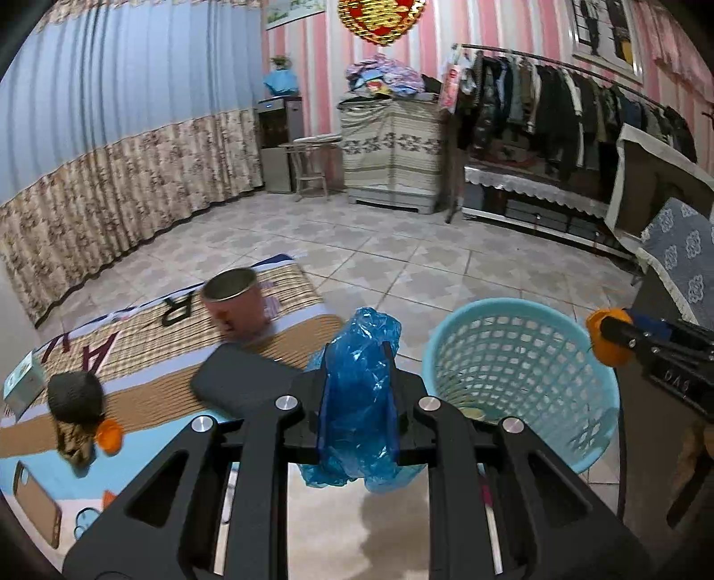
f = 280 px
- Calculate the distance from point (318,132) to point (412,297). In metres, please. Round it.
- ~2.2 m
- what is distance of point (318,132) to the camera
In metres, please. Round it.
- I'd estimate 2.5 m.
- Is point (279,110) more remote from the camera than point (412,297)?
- Yes.
